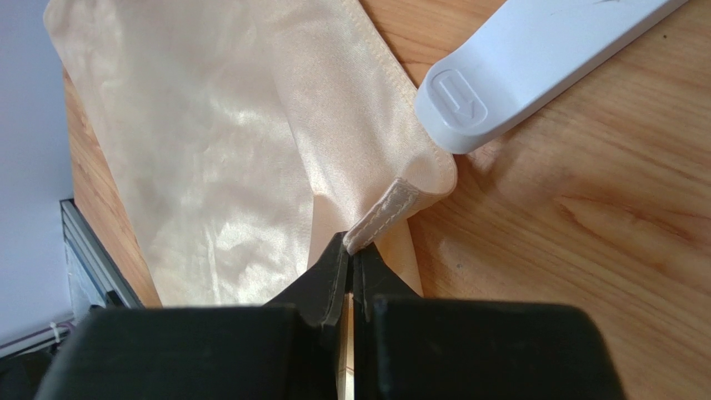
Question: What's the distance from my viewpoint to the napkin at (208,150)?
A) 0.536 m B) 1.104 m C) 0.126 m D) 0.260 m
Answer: D

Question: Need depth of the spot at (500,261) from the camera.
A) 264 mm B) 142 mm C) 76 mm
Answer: B

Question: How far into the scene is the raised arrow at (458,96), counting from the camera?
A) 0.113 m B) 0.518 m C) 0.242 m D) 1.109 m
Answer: A

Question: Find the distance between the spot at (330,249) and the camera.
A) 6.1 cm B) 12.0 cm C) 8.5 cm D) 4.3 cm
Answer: B

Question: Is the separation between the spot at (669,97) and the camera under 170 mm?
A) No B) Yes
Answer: B

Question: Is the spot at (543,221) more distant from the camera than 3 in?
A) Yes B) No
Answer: A

